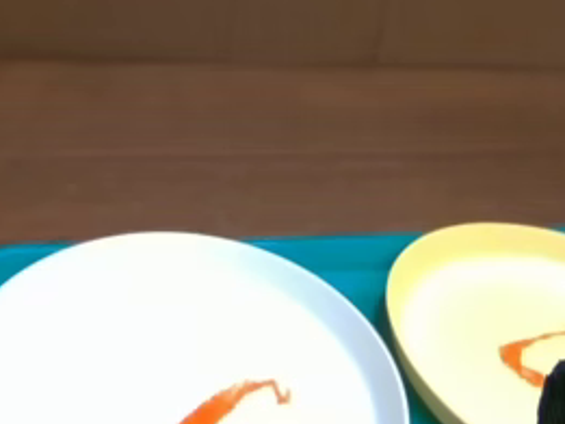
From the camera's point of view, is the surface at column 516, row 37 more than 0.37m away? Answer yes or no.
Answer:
yes
